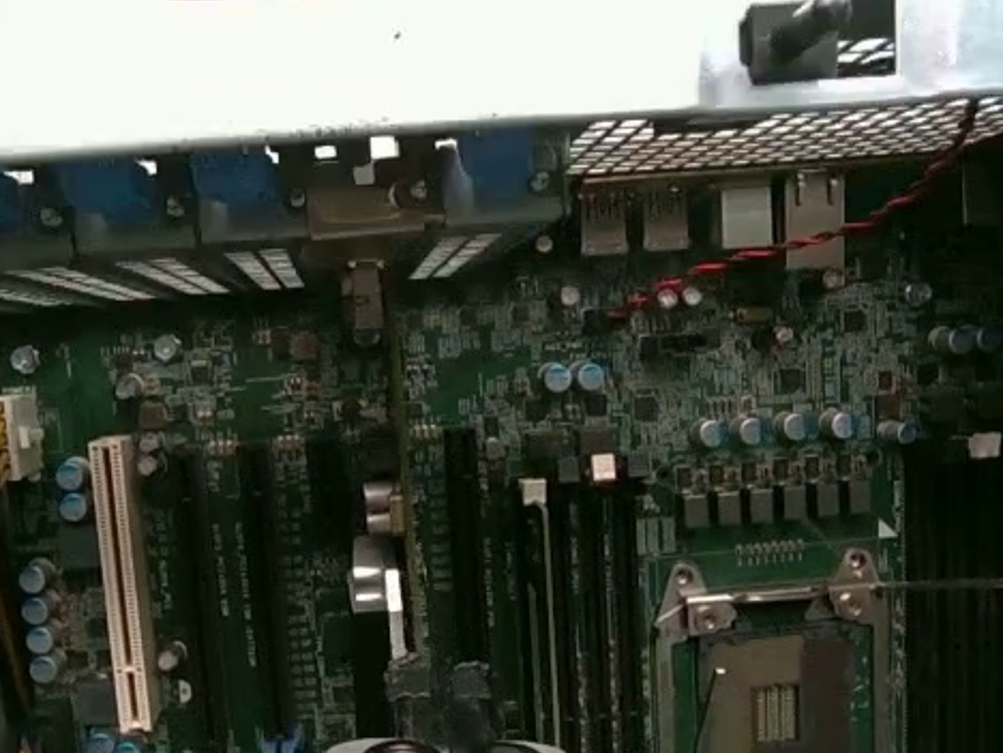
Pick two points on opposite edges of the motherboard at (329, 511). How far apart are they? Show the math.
True span ≈ 27.6 cm
Endpoints: (10, 501), (904, 529)
Span in the image = sqrt((904 - 10)^2 + (529 - 501)^2) = 894 px
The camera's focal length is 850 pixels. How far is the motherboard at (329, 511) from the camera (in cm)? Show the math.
Distance = focal length * true span / span in the image = 850 * 27.6 / 894 = 26.2 cm
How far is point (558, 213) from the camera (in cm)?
14.4
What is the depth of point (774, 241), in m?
0.231
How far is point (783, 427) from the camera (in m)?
0.253
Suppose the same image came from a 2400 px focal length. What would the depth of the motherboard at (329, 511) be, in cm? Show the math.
Distance = focal length * true span / span in the image = 2400 * 27.6 / 894 = 74.1 cm
